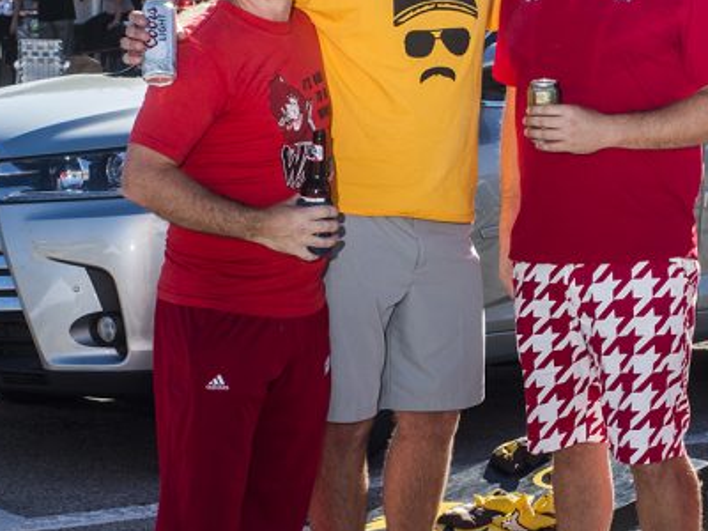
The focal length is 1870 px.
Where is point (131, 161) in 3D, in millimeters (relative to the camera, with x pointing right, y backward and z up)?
(-462, -3949, 217)

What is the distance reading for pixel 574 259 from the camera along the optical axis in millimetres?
4347

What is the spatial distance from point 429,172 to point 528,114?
1.40 feet

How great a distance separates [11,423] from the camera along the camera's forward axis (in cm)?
719

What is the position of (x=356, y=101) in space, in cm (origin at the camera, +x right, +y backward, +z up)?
(1, -440, 39)

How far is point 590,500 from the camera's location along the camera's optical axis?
451cm

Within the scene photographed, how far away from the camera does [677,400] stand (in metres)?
4.32

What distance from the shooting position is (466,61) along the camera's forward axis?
4.49m

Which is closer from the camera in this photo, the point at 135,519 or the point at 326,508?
the point at 326,508

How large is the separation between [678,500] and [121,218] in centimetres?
243

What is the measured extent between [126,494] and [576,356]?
89.8 inches

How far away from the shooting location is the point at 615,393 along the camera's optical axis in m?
4.33

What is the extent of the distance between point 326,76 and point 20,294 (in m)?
2.17

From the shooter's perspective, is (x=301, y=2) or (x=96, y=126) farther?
(x=96, y=126)

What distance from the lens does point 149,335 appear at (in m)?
6.11

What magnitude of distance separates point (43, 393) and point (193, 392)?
2414 mm

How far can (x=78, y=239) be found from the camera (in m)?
6.14

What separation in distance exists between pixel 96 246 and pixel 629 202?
234 cm

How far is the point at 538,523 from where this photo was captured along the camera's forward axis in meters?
5.38

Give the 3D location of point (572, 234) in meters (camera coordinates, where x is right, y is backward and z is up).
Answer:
(0.51, -4.35, 0.07)

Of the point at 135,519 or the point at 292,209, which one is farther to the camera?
the point at 135,519
